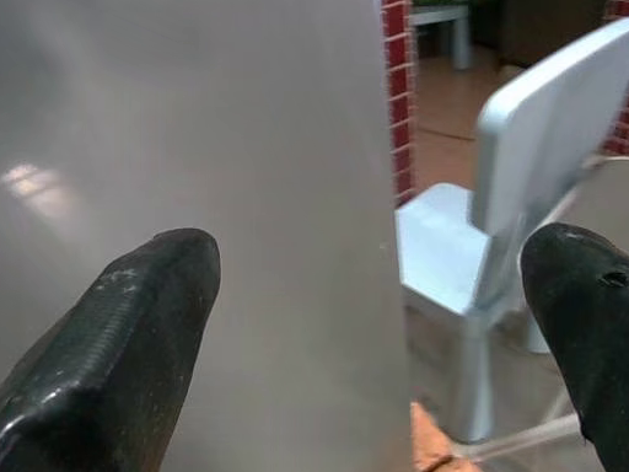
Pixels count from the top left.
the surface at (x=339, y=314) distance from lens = 0.38 meters
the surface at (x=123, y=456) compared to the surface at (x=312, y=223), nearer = the surface at (x=123, y=456)
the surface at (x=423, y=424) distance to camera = 0.72 meters
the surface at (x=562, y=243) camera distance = 0.09 meters
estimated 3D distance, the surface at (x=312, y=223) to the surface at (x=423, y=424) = 0.51 meters
